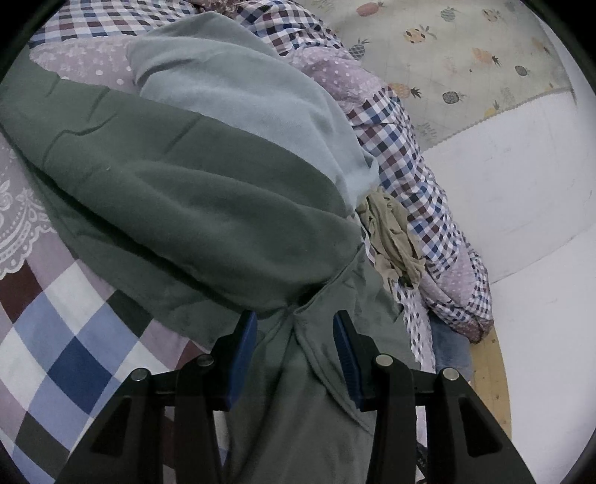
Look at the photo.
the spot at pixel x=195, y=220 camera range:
10 centimeters
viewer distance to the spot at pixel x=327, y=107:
17 centimeters
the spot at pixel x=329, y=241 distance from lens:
16 centimeters
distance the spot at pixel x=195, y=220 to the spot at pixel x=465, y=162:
129 centimeters
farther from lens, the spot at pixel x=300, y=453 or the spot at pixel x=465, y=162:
the spot at pixel x=465, y=162
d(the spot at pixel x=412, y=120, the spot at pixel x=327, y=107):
101 centimeters
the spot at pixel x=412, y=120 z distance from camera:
84 centimeters
